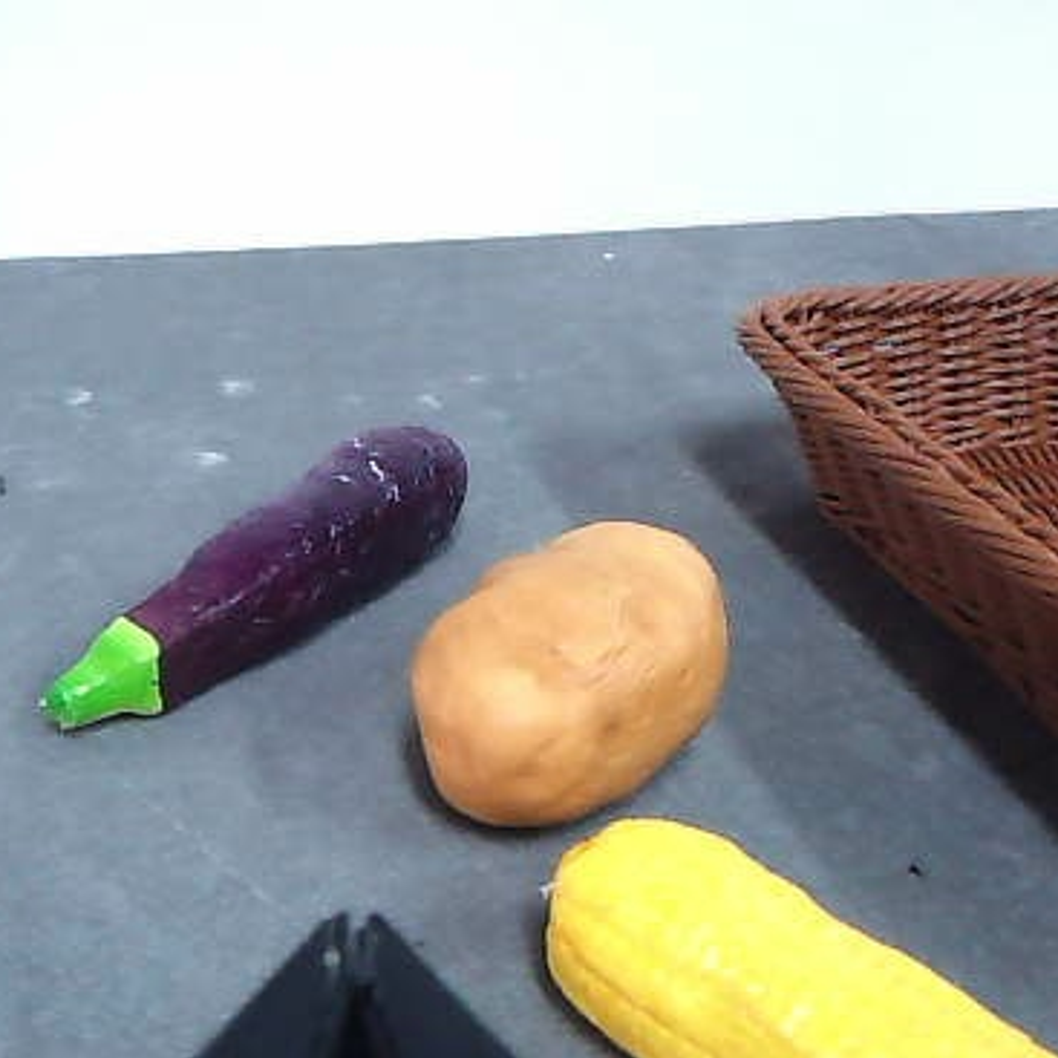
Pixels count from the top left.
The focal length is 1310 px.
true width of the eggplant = 0.039 m
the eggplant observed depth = 0.367 m
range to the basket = 0.459 m
